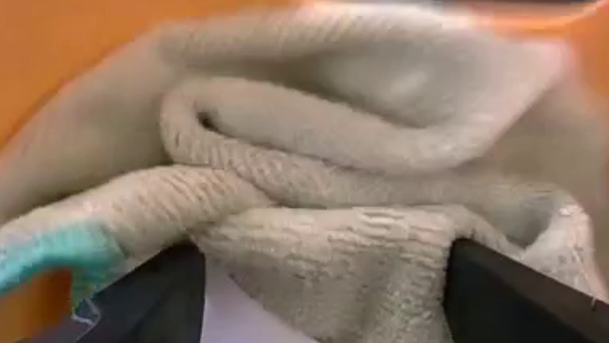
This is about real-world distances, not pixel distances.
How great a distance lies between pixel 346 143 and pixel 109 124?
0.050 m

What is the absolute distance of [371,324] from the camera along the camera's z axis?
0.353ft

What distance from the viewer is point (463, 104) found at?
0.111 metres

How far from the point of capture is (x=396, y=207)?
105 millimetres

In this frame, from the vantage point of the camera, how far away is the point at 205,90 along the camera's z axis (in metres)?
0.109

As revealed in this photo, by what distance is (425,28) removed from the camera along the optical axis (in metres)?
0.107

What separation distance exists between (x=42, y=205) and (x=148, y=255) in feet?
0.088

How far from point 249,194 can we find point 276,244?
0.011m

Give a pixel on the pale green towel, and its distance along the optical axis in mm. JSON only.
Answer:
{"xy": [369, 162], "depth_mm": 105}

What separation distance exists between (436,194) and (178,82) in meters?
0.060

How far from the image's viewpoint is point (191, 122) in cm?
10.6

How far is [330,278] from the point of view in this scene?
101mm

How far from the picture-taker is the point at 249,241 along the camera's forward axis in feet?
0.317

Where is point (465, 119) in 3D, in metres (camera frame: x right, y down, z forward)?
(0.033, -0.011, 0.110)

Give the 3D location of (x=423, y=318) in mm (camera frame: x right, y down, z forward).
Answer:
(24, 29, 105)
